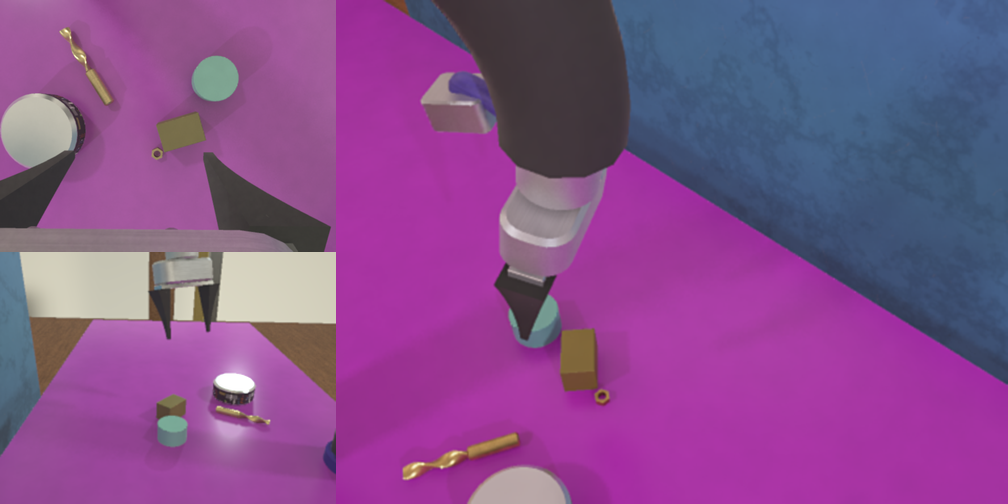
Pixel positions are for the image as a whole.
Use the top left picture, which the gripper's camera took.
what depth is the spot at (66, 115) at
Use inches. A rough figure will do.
approximately 10 inches
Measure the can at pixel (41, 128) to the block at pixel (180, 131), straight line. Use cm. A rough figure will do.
approximately 15 centimetres
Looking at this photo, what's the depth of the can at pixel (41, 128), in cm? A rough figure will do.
approximately 26 centimetres
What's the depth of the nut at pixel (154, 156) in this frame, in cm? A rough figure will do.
approximately 29 centimetres
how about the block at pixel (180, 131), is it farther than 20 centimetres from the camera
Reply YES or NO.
YES
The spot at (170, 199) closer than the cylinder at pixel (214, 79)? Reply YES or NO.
NO
